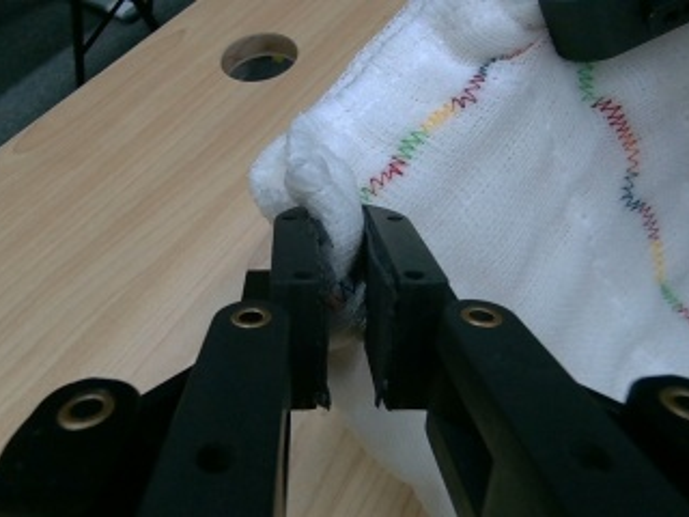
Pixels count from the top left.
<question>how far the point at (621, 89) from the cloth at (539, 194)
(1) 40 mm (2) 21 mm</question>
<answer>(1)</answer>
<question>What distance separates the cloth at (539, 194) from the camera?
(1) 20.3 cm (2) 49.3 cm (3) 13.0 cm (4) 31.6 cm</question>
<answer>(3)</answer>
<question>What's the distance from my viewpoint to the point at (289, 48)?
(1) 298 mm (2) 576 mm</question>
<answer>(1)</answer>
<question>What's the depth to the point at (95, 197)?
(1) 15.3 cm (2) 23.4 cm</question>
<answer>(2)</answer>
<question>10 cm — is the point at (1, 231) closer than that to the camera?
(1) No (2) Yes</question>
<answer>(1)</answer>
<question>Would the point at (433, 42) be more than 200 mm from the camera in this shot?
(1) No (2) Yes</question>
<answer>(1)</answer>
